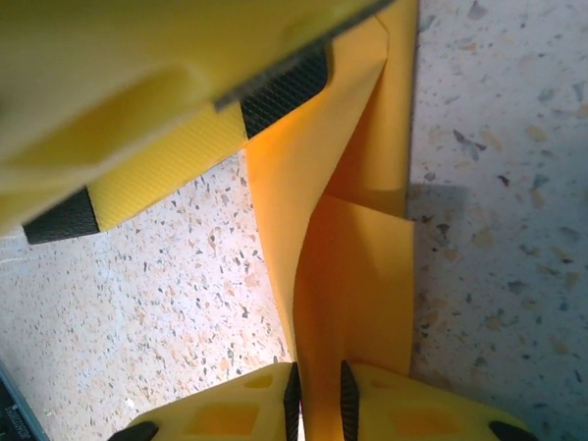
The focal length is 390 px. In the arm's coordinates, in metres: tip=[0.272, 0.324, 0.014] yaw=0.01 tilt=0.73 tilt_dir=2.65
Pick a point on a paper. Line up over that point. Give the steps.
Paper: pixel (353, 284)
Going straight down, the gripper lands at: (321, 382)
Gap right in the image ≈ 0.009 m
Gap up in the image ≈ 0.025 m
Image right, in the arm's axes = (cos(yaw), sin(yaw)) = (cos(0.01), sin(0.01)) = (1.000, 0.010)
Image up, in the arm's axes = (-sin(yaw), cos(yaw)) = (-0.010, 1.000)
Move = gap right · image right + gap up · image up = 0.009 · (1.000, 0.010) + 0.025 · (-0.010, 1.000) = (0.009, 0.025) m
Target = tip + move = (0.272, 0.324) + (0.009, 0.025) = (0.281, 0.349) m
Length of the move = √(0.009² + 0.025²) = 0.027 m
Already lined up (within 0.02 m)? 0.027 ≥ 0.02, so no
